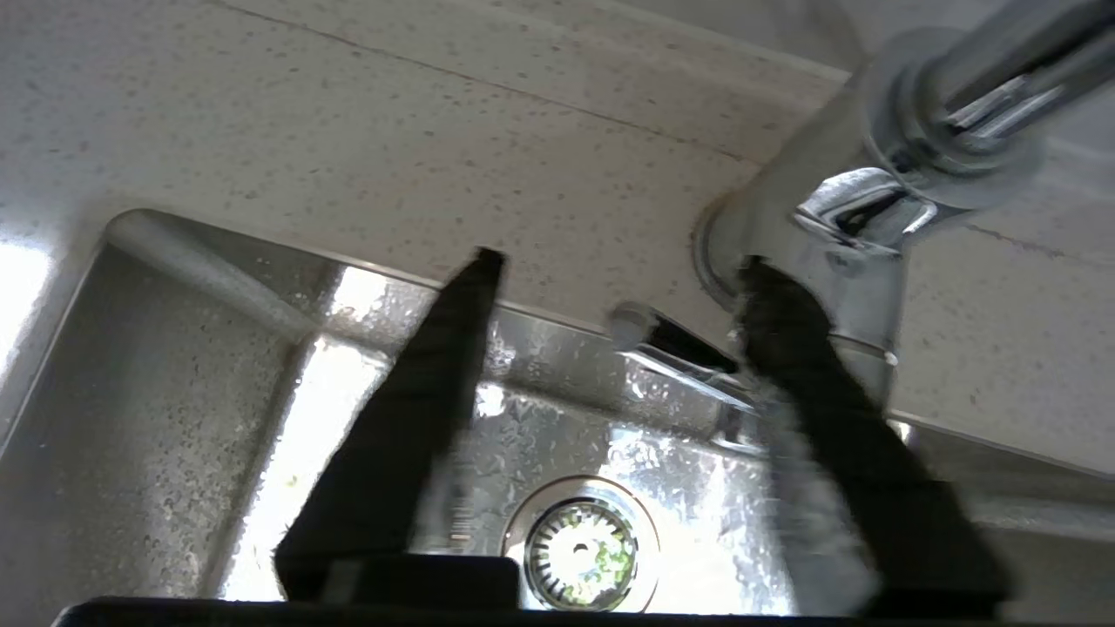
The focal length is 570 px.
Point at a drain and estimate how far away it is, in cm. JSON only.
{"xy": [582, 536], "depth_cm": 43.1}
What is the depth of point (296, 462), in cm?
41.8
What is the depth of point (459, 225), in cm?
25.0
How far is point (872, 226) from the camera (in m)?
0.149
